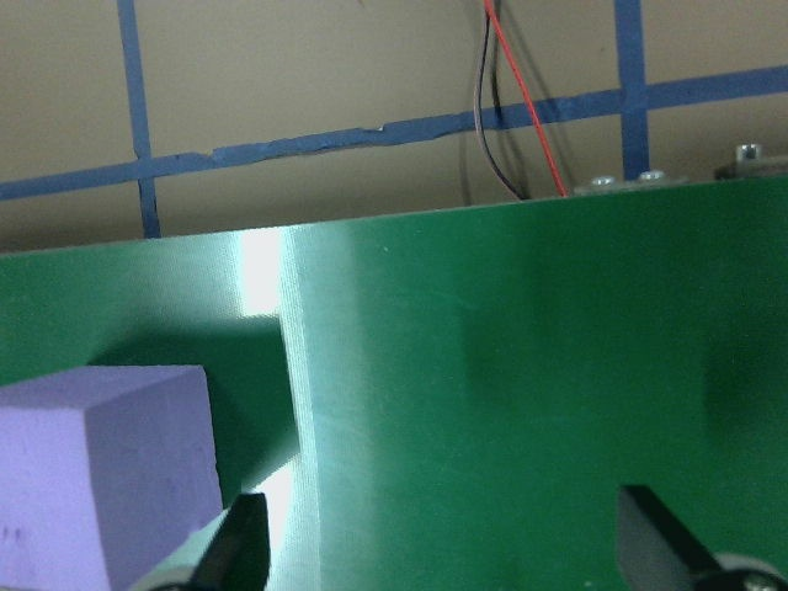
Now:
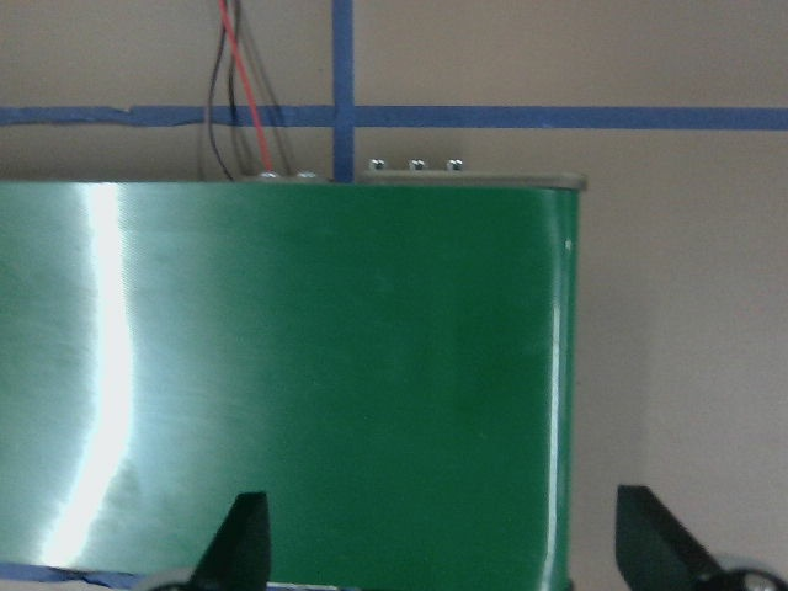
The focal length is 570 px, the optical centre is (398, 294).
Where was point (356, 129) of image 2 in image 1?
[650, 113]
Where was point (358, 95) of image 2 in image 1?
[651, 71]
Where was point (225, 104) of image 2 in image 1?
[490, 106]
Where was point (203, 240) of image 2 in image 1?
[530, 266]
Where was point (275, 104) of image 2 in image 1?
[548, 97]
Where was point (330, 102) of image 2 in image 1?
[616, 85]
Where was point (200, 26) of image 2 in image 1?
[453, 24]
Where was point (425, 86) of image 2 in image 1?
[740, 48]
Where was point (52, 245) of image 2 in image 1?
[355, 286]
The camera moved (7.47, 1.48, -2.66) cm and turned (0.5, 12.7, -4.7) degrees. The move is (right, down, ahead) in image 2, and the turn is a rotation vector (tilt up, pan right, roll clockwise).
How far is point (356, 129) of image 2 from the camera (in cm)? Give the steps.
In image 1: (650, 113)
Lens distortion: small
Corrected for the turn = (650, 113) rotated by (-0.5, -12.7, 4.7) degrees = (522, 146)
Disparity in x = 522 - 356 = 166 px
Pixels from centre = 522 - 398 = 124 px
Depth = (focal length × move right - pixels from centre × move ahead) / disparity = (570 × 7.47 - 124 × (-2.66)) / 166 = (4257.9 - (-329.84)) / 166 = 4587.74 / 166 = 27.6 cm
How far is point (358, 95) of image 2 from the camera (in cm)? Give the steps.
In image 1: (651, 71)
Lens distortion: small
Corrected for the turn = (651, 71) rotated by (-0.5, -12.7, 4.7) degrees = (526, 107)
Disparity in x = 526 - 358 = 168 px
Pixels from centre = 526 - 398 = 128 px
Depth = (focal length × move right - pixels from centre × move ahead) / disparity = (570 × 7.47 - 128 × (-2.66)) / 168 = (4257.9 - (-340.48)) / 168 = 4598.38 / 168 = 27.4 cm
